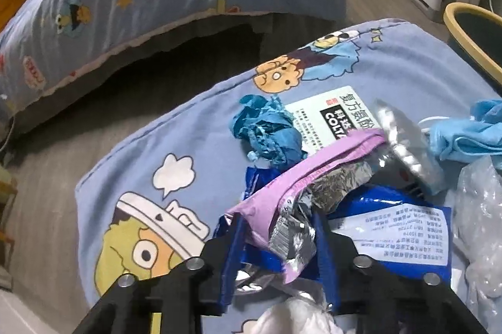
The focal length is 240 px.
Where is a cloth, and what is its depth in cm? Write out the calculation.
Pixel: (263, 122)
Edge pixels: (249, 144), (291, 115)
Size in the image = √((291 − 249)² + (144 − 115)²) = 51 px
Actual size ≈ 3.6 cm
Distance = focal length × actual size ÷ size in the image = 240 × 3.6 ÷ 51 = 16.9 cm
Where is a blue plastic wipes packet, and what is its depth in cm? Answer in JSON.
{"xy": [399, 229], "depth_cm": 10.6}
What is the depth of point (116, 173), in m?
0.21
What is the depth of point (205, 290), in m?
0.07
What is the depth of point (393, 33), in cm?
24.5
